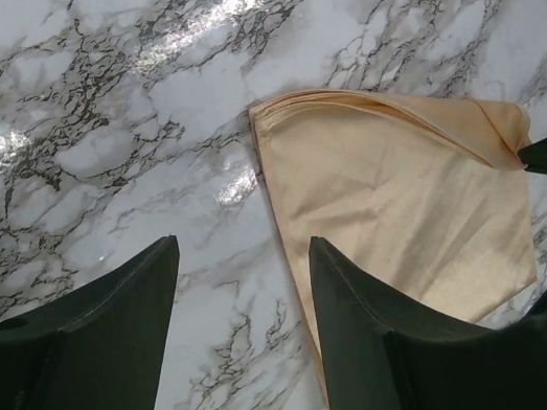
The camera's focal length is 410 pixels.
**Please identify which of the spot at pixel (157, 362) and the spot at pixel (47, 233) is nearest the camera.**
The spot at pixel (157, 362)

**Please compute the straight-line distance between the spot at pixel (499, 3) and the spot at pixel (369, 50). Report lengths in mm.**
About 143 millimetres

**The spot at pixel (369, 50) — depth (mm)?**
About 285 millimetres

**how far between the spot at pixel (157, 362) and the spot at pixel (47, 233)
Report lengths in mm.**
About 127 millimetres

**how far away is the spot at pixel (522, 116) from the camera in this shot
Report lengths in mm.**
About 353 millimetres

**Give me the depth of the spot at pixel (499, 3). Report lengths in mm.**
About 337 millimetres

